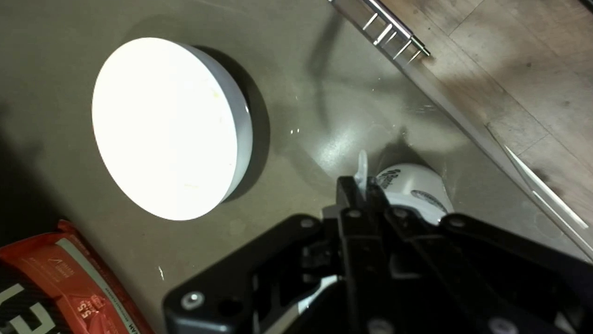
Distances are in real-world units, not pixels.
**Determine the distance from pixel (355,156) to pixel (170,80). No need to be exact.**
0.18 m

**Depth reading at pixel (147,229)? No need to be exact.**
0.45 m

**Quick sanity check: pixel (355,156) more than 0.4 m out from the camera? Write 1 for yes and 0 for no.**
0

